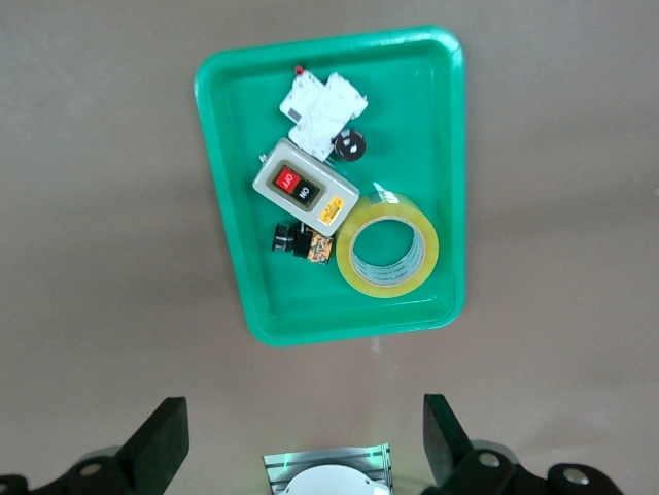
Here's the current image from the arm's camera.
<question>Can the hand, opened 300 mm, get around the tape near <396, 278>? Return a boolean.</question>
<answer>true</answer>
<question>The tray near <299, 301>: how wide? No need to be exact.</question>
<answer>~261 mm</answer>
